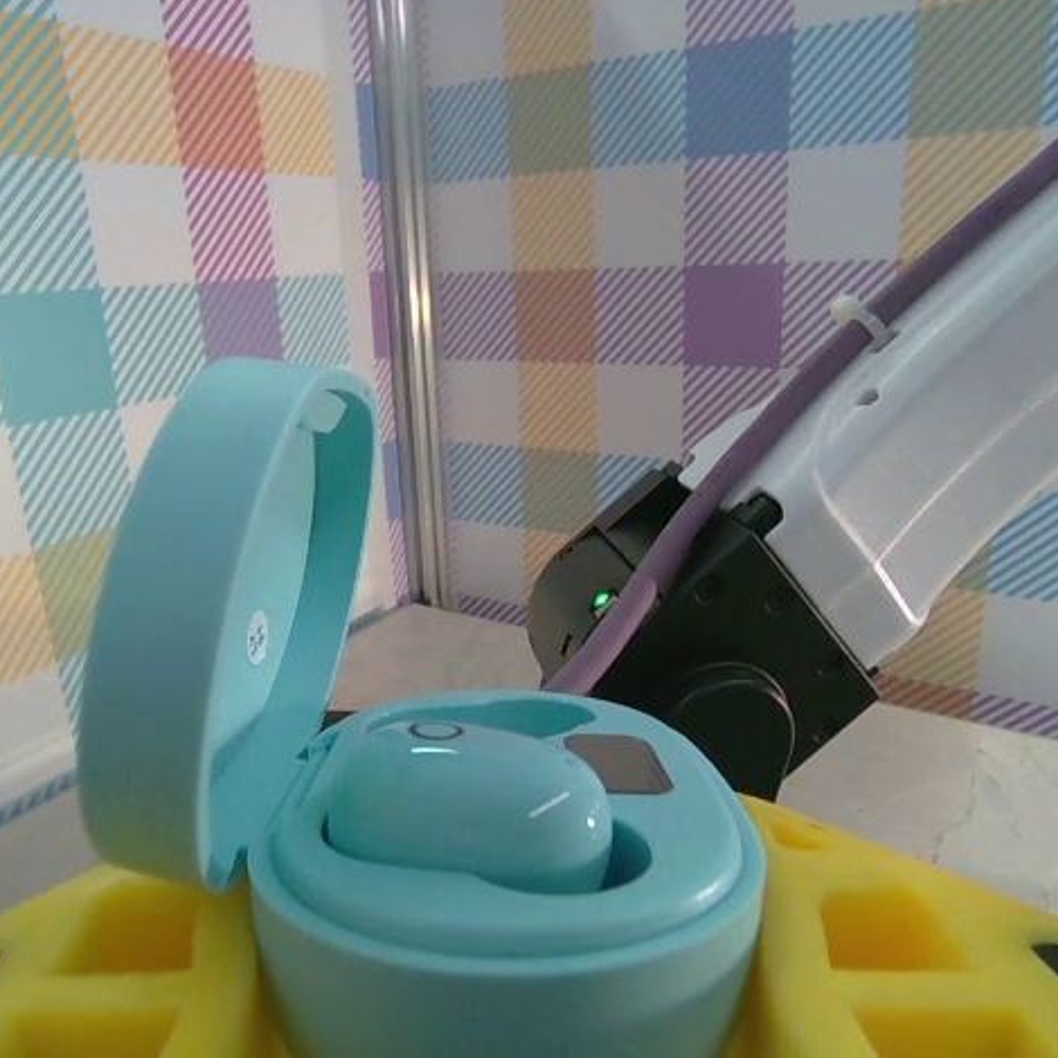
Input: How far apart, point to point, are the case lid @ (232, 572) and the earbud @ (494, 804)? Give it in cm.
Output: It's about 2.3 centimetres.
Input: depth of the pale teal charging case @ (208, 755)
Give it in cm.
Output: 5.2 centimetres.
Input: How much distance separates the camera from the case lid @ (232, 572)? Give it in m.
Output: The depth is 0.049 metres.
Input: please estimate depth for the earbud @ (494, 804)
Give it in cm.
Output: Approximately 5.7 centimetres.
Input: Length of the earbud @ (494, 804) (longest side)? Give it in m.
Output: It measures roughly 0.019 metres.
